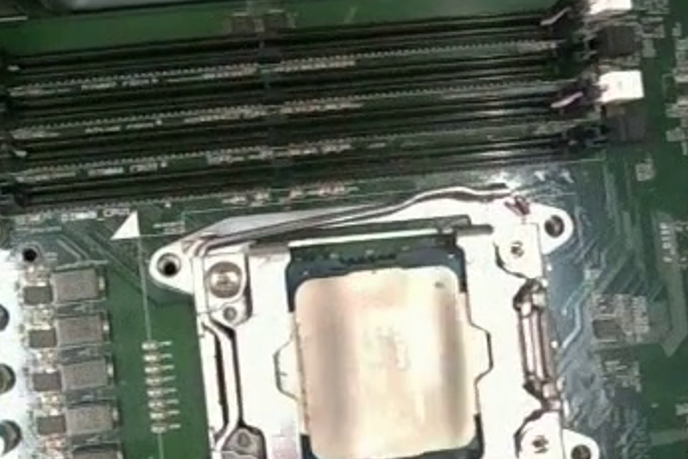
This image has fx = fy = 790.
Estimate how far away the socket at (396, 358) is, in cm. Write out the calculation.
Actual size ≈ 8.5 cm
Endpoints: (200, 379), (553, 342)
Apparent size = √((553 − 200)² + (379 − 342)²) = 355 px
Depth = focal length × actual size / apparent size = 790 × 8.5 / 355 = 18.9 cm
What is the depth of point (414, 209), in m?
0.190
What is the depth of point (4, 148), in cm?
17.7
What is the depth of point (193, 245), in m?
0.188
